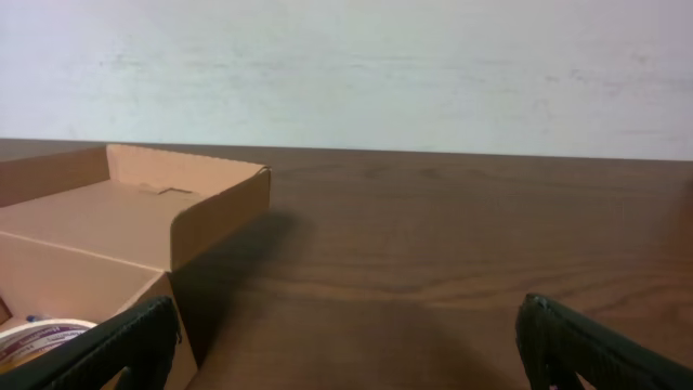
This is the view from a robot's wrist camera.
- the spot at <452, 237> range from camera: 40.2 cm
- the spot at <208, 170> distance from the spot at <319, 277>: 15.0 cm
- the spot at <452, 237> to the spot at <562, 247> straight line: 12.0 cm
- the spot at <319, 277> depth (from camera): 34.6 cm
- the spot at <562, 247> depth from viewpoint: 38.7 cm
- further back: the spot at <146, 359> or the spot at <39, 148>: The spot at <39, 148>
- estimated depth of the spot at <158, 321>: 8.7 cm
- the spot at <208, 170> z-depth: 33.8 cm
